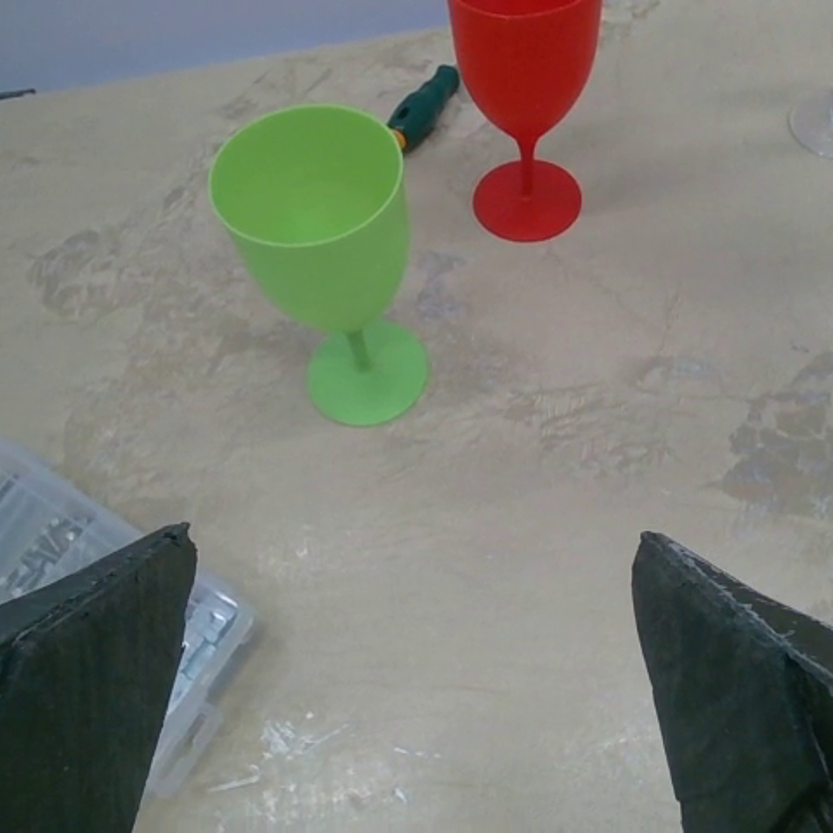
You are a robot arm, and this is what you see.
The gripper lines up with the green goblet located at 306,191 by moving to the left.
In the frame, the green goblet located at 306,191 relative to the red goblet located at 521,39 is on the left.
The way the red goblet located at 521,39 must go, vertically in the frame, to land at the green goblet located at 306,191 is down.
